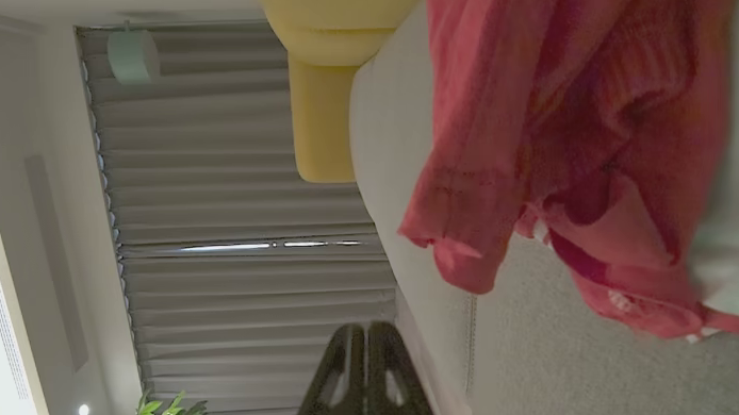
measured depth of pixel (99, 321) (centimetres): 377.3
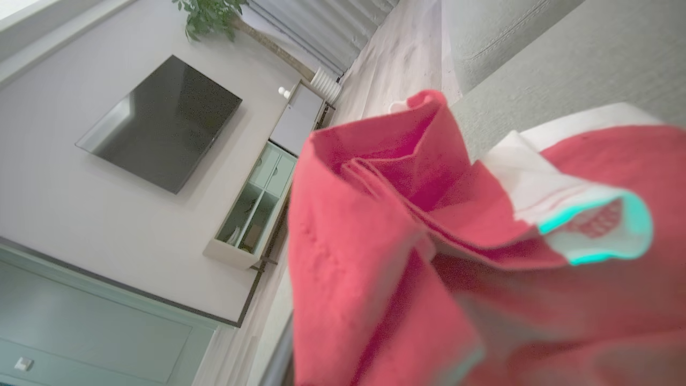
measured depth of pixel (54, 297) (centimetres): 208.3
